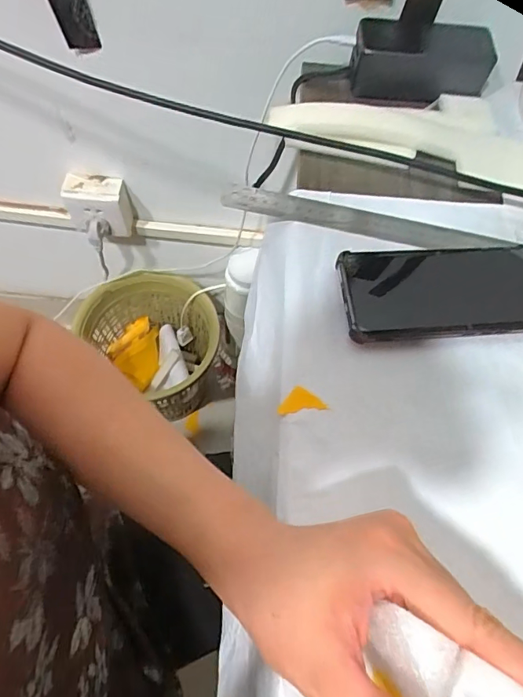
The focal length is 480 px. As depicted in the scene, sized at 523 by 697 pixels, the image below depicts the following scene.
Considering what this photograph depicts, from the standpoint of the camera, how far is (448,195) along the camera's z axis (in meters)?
0.434

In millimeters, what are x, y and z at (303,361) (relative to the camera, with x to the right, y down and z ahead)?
(32, 10, 363)

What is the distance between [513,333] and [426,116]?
0.229 metres

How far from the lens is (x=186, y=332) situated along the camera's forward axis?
3.307ft

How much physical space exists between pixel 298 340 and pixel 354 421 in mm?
78

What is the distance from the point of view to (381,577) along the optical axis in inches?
7.23

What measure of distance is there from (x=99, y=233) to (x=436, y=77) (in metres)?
0.513

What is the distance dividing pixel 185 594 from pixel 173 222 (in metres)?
0.575

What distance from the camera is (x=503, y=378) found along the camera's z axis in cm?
36.1

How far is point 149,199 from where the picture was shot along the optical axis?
29.91 inches

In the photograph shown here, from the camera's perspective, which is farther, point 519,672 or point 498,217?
point 498,217

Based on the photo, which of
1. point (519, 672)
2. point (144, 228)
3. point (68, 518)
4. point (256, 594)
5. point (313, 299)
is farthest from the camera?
point (144, 228)

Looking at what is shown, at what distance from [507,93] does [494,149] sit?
8.3cm

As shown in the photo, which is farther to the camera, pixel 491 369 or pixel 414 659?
pixel 491 369

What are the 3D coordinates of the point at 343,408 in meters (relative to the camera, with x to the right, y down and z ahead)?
(0.059, 0.043, 0.345)

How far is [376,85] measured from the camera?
0.458 metres

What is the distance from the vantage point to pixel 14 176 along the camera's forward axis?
735 millimetres

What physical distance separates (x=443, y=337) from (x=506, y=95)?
0.286 metres

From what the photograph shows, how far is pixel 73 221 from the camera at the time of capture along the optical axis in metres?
0.803

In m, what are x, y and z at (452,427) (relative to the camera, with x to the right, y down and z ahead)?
(0.137, 0.056, 0.341)

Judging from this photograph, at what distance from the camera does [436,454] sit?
33.2 centimetres

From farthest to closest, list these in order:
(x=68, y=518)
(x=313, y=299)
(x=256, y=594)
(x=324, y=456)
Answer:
(x=313, y=299), (x=324, y=456), (x=68, y=518), (x=256, y=594)

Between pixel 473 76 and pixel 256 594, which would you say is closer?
pixel 256 594
